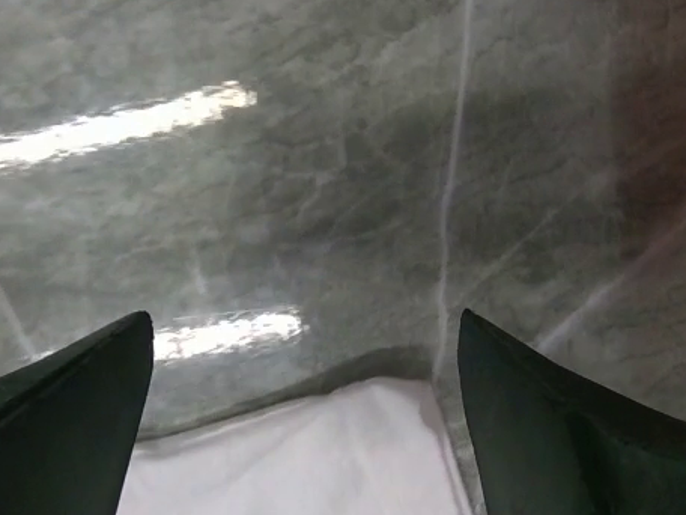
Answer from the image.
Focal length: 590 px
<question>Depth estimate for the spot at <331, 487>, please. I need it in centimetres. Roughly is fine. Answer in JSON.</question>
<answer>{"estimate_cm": 20}</answer>
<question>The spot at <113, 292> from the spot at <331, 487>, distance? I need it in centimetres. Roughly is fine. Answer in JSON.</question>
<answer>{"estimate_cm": 10}</answer>
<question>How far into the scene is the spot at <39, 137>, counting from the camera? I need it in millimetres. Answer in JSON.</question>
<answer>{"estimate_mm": 169}</answer>
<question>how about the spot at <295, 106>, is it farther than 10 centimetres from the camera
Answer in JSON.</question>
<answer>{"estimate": true}</answer>
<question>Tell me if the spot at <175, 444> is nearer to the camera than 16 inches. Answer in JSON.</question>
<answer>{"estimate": true}</answer>
